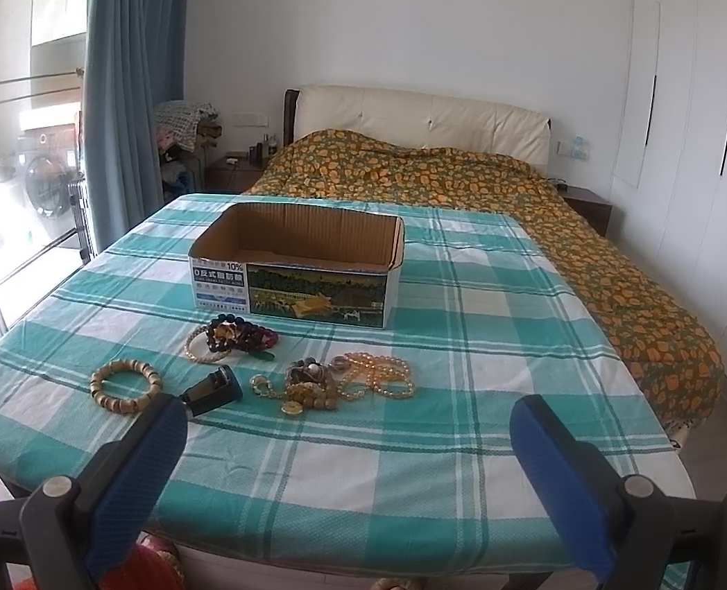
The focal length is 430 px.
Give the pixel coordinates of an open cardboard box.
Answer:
[299,263]

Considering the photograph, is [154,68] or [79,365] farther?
[154,68]

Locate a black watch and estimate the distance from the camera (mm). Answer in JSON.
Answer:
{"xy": [214, 392], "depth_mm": 395}

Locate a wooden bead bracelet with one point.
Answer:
(125, 385)

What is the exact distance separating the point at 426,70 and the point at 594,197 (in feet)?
4.743

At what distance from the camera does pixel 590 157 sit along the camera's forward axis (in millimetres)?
2666

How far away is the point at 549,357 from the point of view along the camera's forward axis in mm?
528

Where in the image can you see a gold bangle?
(229, 336)

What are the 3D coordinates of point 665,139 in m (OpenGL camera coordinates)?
(1.879, 0.924, -2.015)

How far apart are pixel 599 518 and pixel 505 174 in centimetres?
256.6

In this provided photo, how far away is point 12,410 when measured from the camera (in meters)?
0.346

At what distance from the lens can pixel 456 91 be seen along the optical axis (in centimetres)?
252.4

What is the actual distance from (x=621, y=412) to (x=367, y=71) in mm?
2620

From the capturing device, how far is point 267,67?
8.212 ft

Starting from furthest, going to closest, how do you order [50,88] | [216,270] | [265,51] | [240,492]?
1. [265,51]
2. [50,88]
3. [216,270]
4. [240,492]

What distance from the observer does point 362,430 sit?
41.0cm

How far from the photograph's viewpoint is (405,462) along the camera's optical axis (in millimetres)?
376

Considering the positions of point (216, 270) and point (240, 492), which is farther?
point (216, 270)

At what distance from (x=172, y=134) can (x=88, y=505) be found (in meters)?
2.656

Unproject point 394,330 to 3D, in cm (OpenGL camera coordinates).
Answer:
(4.1, -4.8, -57.2)

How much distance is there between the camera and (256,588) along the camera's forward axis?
830 millimetres
